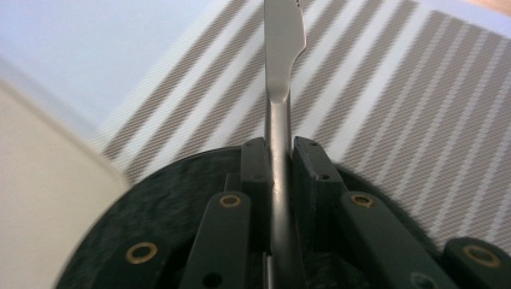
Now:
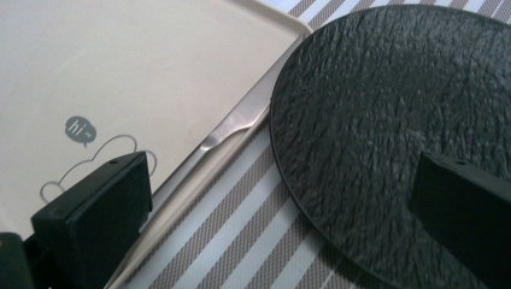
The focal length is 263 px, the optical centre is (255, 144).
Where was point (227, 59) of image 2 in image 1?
[29, 218]
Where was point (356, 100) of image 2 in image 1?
out of view
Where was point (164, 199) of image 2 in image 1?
out of view
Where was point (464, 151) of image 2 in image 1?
out of view
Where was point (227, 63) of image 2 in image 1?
[28, 224]
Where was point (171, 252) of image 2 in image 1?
out of view
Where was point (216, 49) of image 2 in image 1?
[17, 202]
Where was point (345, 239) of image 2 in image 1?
out of view
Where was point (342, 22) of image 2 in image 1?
[156, 180]
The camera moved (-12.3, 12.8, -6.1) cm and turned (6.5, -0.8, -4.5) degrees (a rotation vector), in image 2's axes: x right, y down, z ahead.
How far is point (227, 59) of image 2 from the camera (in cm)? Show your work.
Same point in image 1: (29, 218)
Lens distortion: small
Without the rotation = (29, 218) rotated by (-6.5, 0.8, 4.5) degrees = (21, 232)
Disparity in x = 21 - 227 = -206 px
Pixels from centre = 21 - 255 = -234 px
Depth = (focal length * move right - pixels from centre * move ahead) / disparity = (263 * (-12.3) - (-234) * (-6.1)) / (-206) = (-3234.9 - 1427.4) / (-206) = -4662.3 / (-206) = 22.6 cm
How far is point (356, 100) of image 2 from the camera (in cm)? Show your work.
Same point in image 1: out of view, so can't triangulate
Estimated depth: about 18.6 cm
